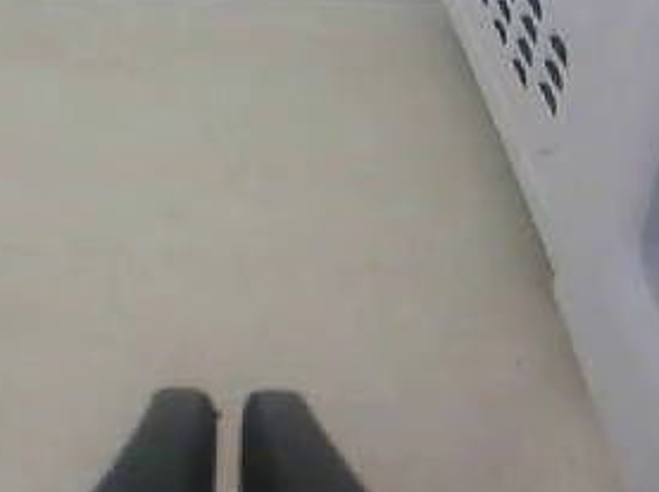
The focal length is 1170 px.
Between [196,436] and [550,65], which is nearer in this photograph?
[196,436]

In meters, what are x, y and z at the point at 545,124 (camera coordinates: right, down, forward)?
(0.081, -0.046, 0.444)

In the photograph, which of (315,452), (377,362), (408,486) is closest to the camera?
(315,452)

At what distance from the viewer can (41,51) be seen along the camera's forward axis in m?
0.584

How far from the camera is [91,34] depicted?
1.979 feet

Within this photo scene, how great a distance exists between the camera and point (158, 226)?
1.534ft

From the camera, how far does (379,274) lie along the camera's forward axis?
0.453 metres

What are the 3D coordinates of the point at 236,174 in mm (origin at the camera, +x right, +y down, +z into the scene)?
(-40, -31, 503)

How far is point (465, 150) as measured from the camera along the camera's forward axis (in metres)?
0.534

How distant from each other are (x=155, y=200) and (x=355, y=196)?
84mm

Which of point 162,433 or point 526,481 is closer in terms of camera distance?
point 162,433

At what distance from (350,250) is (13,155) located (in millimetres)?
157

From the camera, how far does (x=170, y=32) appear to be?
2.009 ft

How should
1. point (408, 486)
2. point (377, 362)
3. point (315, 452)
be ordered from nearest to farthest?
point (315, 452), point (408, 486), point (377, 362)

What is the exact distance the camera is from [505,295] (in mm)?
448

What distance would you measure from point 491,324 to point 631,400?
7.3 centimetres

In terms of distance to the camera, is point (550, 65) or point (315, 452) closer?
point (315, 452)

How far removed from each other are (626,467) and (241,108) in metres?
0.259

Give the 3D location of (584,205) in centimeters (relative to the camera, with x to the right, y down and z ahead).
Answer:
(8.6, -1.4, 40.4)

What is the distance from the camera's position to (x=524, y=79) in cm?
47.2

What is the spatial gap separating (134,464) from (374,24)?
55.9cm

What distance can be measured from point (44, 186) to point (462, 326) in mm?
185

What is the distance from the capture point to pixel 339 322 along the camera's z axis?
42.7cm
